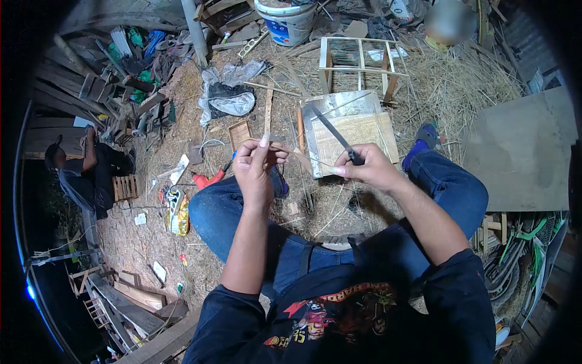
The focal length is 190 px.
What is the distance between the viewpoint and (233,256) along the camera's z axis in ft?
1.122

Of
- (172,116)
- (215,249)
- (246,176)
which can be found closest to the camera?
(246,176)

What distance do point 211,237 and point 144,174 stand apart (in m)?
1.311

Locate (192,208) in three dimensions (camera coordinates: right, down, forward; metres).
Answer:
(-0.270, 0.054, 0.422)

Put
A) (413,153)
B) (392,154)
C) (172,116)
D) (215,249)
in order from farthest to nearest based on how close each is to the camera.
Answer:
(172,116) > (413,153) > (392,154) > (215,249)

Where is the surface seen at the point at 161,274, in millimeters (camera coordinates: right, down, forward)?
(-1134, 722, 1121)

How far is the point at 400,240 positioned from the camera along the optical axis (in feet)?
1.356

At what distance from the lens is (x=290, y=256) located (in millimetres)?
486

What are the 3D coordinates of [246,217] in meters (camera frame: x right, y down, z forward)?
(-0.094, 0.055, 0.330)

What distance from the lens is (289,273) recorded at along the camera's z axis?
455mm

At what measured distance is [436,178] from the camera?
1.496 feet

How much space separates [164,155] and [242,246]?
1.177 m

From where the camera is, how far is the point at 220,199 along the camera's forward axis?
447 millimetres

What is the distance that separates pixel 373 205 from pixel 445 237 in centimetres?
52.2

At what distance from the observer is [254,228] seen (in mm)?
334

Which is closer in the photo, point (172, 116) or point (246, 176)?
point (246, 176)

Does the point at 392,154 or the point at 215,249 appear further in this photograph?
the point at 392,154

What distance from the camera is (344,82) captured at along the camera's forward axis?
81.7 centimetres

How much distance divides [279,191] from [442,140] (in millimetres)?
855

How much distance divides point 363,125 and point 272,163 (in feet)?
1.306

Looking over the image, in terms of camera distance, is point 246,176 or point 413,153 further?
point 413,153

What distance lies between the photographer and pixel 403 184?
0.293 m

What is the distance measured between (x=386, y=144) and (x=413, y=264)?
41.1 cm
